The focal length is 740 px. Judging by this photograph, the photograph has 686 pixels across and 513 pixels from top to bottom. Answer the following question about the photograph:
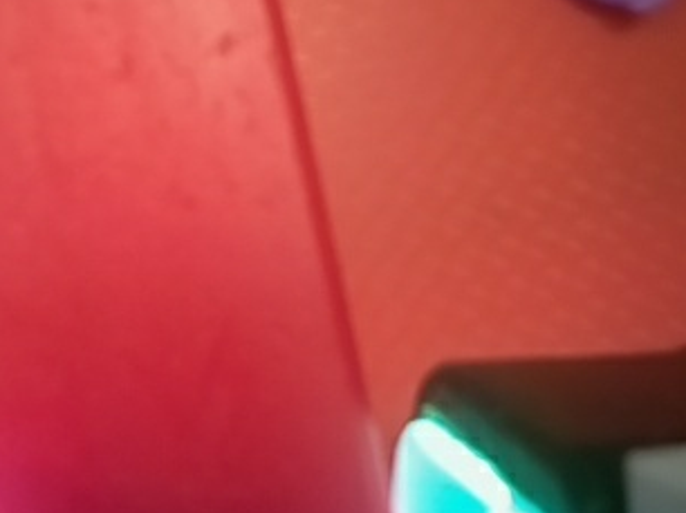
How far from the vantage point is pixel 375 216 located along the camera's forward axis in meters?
0.214

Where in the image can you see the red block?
(106, 316)

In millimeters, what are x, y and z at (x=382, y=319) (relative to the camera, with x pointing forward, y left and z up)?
(215, -11, -18)

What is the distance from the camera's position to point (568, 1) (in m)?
0.224

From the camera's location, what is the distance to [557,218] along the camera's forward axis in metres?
0.226

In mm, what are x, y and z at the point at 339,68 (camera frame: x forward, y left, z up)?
(210, 0, 53)

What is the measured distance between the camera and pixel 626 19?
0.228 m

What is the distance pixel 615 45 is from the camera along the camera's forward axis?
22.8 cm

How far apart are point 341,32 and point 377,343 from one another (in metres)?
0.088

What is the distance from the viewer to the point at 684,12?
0.762 feet

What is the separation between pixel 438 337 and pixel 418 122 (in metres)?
0.061

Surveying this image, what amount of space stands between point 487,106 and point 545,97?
0.058 ft

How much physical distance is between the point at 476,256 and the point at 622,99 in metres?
0.064

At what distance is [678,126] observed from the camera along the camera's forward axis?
233 millimetres

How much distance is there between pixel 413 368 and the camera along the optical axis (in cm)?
21.8
